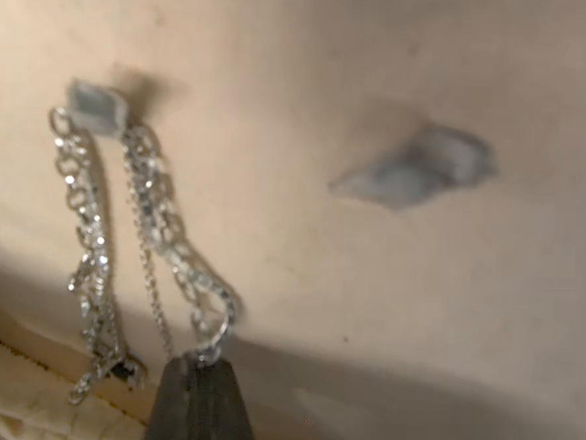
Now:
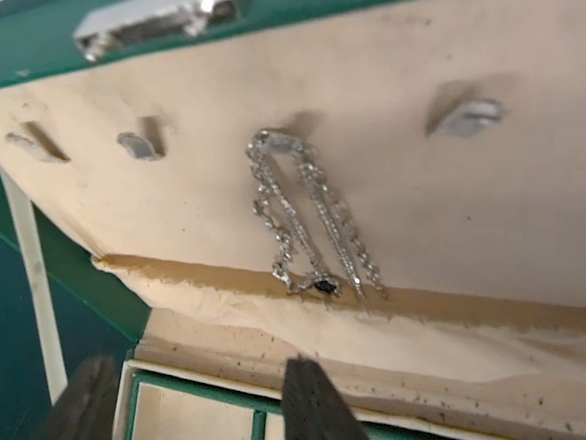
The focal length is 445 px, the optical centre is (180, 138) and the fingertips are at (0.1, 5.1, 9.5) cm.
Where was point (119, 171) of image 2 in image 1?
out of view
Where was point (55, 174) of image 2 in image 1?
out of view
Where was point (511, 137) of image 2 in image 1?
[472, 221]
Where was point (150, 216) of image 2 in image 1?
out of view
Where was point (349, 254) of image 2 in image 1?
[170, 335]
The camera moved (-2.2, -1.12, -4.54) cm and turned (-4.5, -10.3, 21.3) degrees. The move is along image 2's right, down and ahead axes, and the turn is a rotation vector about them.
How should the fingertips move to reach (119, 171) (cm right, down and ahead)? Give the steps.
Match in image 1: out of view, so can't triangulate
Estimated depth ≈ 14.7 cm
Right of the camera = (x - centre x) * depth / focal length = (119 - 180) * 14.7 / 445 = -2.0 cm
Down from the camera = (y - centre y) * depth / focal length = (171 - 138) * 14.7 / 445 = 1.1 cm
From the fingertips = (right, down, depth) - fingertips = (-2.0, 1.1, 14.7) - (0.1, 5.1, 9.5) = (-2.1, -4.0, 5.2) cm
If I closed now, would that point be between the fingertips? no
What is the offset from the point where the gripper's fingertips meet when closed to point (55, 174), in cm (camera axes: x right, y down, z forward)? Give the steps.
Match in image 1: out of view, so can't triangulate
Estimated depth ≈ 15.5 cm
Right of the camera = (x - centre x) * depth / focal length = (55 - 180) * 15.5 / 445 = -4.4 cm
Down from the camera = (y - centre y) * depth / focal length = (174 - 138) * 15.5 / 445 = 1.3 cm
From the fingertips = (right, down, depth) - fingertips = (-4.4, 1.3, 15.5) - (0.1, 5.1, 9.5) = (-4.5, -3.8, 6.0) cm
If I closed now, would that point be between the fingertips? no
